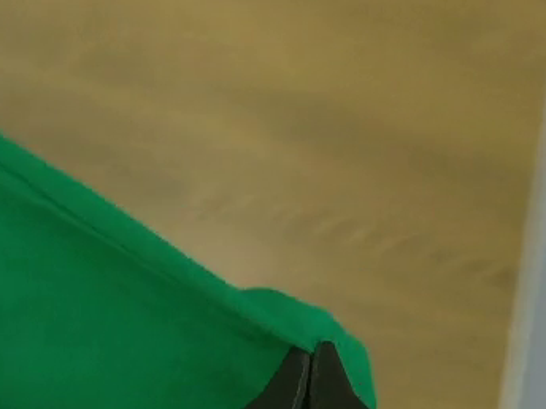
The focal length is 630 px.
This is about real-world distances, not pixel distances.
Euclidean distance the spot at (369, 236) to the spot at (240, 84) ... 119 millimetres
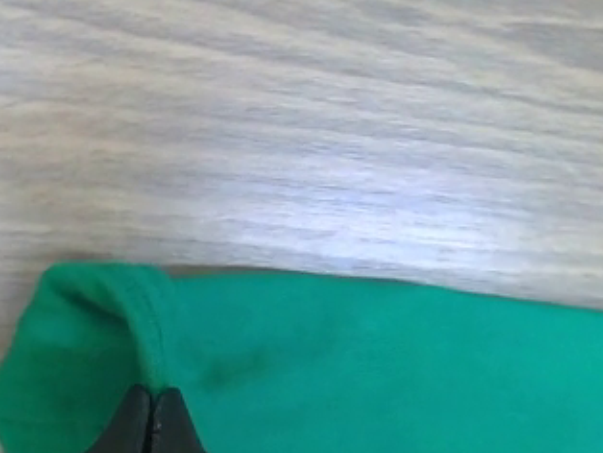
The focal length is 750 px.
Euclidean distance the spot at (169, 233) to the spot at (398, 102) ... 70 millimetres
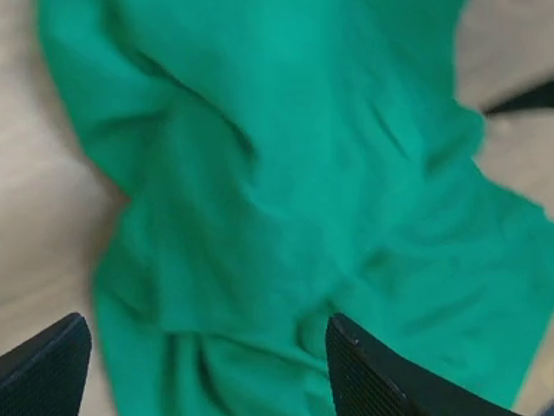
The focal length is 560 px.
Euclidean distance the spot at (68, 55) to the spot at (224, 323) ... 125 millimetres
